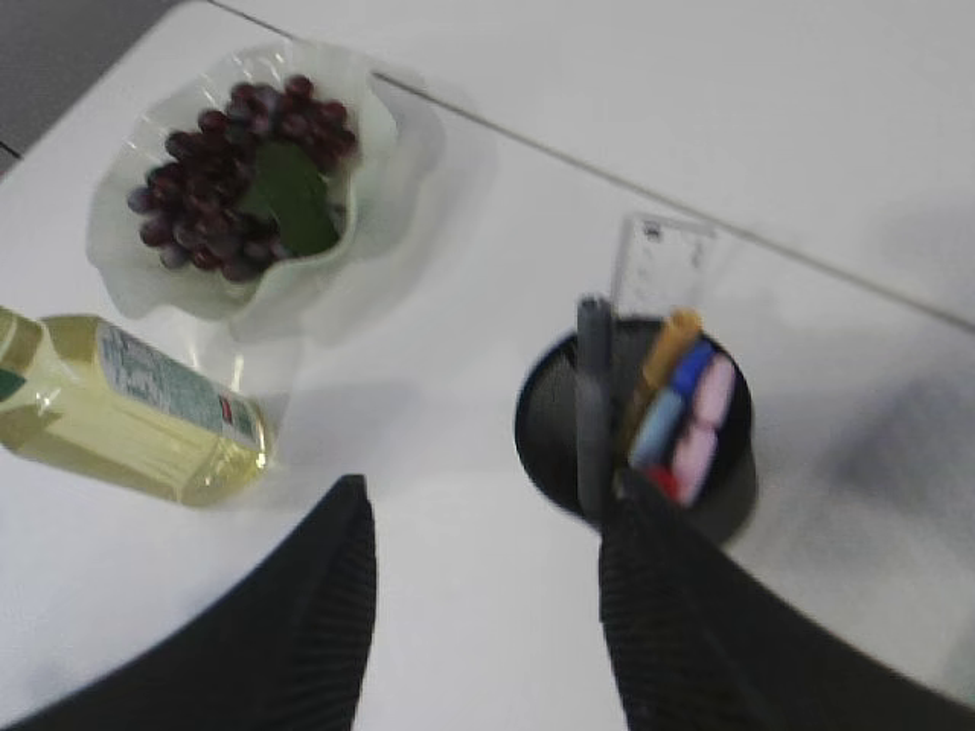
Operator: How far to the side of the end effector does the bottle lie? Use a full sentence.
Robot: To be in line with the bottle, the fingertips should slide 16.5 centimeters left.
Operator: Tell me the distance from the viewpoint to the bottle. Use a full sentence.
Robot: The z-distance from the camera to the bottle is 32.9 centimeters.
